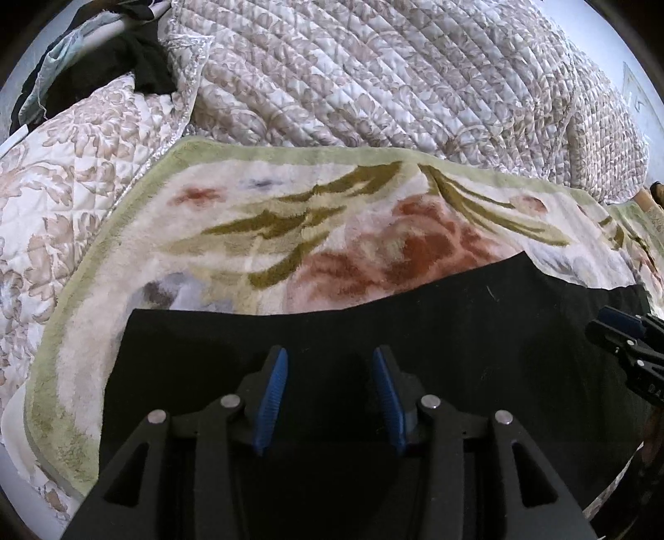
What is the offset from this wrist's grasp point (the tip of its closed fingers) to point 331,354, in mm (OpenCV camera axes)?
(2, 3, 2)

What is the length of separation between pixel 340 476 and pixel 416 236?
7.34 inches

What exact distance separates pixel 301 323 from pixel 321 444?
0.070 m

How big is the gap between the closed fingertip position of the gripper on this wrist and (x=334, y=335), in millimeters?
13

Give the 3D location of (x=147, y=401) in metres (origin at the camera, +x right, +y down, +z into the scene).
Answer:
(-0.099, 0.064, 0.103)

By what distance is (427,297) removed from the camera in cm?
15.2

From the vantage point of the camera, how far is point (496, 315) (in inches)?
5.62

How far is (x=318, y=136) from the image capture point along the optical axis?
37.1cm

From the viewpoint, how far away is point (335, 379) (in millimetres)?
124

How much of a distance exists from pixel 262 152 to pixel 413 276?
0.295 m

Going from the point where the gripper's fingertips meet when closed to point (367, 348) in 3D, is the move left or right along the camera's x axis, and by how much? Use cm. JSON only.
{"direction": "right", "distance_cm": 2.1}

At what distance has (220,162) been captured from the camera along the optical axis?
303 mm

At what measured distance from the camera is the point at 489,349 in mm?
129

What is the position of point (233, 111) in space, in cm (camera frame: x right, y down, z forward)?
(-15.6, -28.6, 32.9)

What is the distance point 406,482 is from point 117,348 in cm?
18.7

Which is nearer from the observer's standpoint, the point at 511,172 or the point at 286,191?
the point at 286,191

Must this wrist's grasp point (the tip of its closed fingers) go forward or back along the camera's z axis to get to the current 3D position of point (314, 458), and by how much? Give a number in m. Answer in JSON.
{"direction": "back", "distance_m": 0.031}

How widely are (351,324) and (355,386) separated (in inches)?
1.50

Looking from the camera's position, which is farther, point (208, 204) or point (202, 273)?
point (208, 204)

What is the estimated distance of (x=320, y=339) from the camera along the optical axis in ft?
0.457

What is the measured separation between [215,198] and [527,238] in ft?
1.206

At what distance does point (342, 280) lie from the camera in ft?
0.619

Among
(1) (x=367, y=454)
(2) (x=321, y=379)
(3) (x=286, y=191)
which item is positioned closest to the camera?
(1) (x=367, y=454)

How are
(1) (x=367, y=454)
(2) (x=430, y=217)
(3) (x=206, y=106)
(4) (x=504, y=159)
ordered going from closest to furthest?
(1) (x=367, y=454) → (2) (x=430, y=217) → (3) (x=206, y=106) → (4) (x=504, y=159)

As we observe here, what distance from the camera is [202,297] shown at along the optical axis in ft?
0.528

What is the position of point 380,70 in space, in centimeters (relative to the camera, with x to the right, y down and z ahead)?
(8.7, -35.8, 30.7)

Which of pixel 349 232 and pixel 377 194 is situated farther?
pixel 377 194
